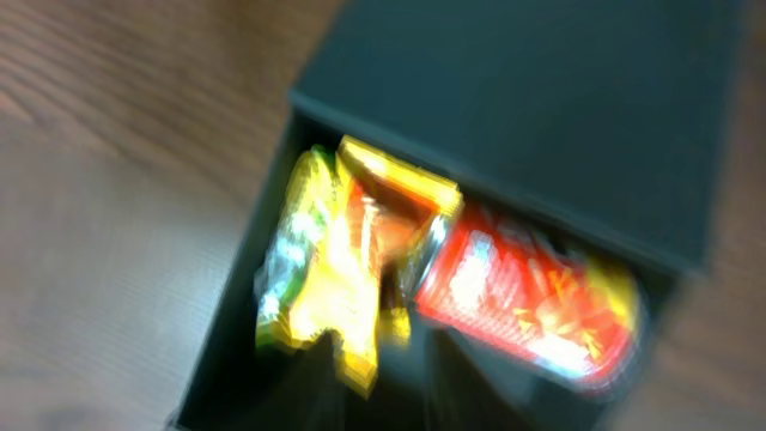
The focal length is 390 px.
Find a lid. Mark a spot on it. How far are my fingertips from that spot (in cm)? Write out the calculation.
Where the fingertips would meet: at (378, 356), depth: about 9.5 cm
Lid: at (548, 99), depth: about 18.6 cm
Forward = object depth - fingertip depth = 18.6 - 9.5 = 9.1 cm
Right of the fingertips: about 8.2 cm
Down from the fingertips: about -9.0 cm
Straight-line distance = sqrt(forward^2 + right^2 + down^2) = sqrt(9.1^2 + 8.2^2 + (-9.0)^2) = 15.2 cm
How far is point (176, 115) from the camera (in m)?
0.264
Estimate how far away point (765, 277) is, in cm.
24.1
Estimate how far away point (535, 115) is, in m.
0.183
